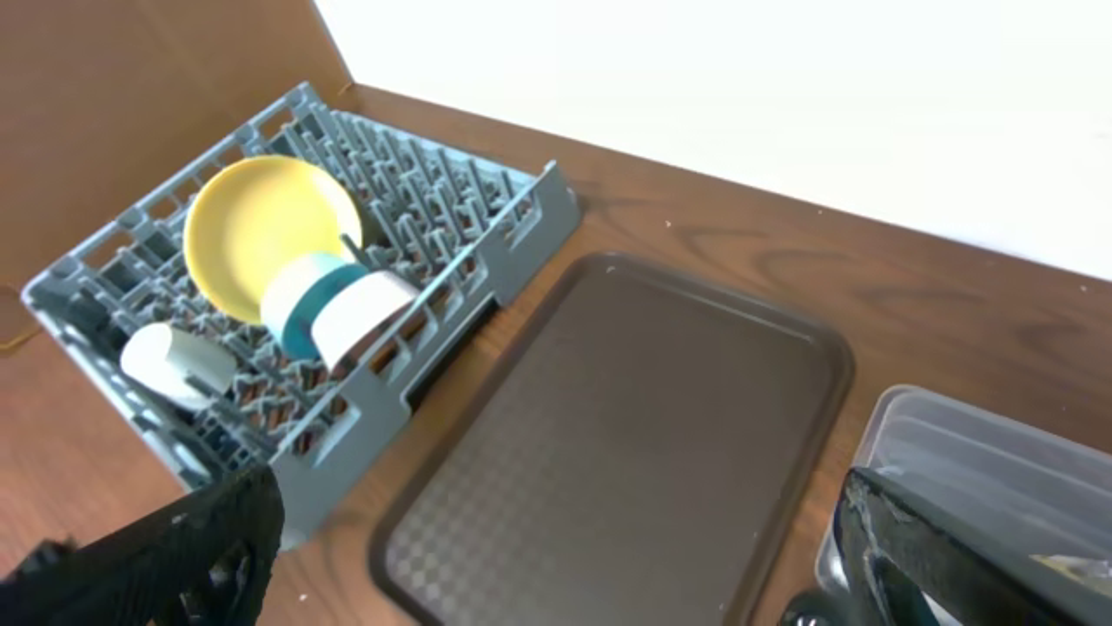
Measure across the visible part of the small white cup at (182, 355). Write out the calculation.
Real size ≈ 6.9 cm
Edge pixels: (160, 395), (195, 333)
Apparent size = √((195 - 160)² + (395 - 333)²) = 71 px
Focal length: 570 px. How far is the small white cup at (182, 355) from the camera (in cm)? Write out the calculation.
Distance from the camera = focal length · real size / apparent size = 570 · 6.9 / 71 = 55.4 cm
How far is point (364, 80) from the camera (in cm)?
101.9
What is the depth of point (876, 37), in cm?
47.7
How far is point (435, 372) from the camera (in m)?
0.60
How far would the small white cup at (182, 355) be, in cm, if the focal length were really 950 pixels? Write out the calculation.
Distance from the camera = focal length · real size / apparent size = 950 · 6.9 / 71 = 92.3 cm
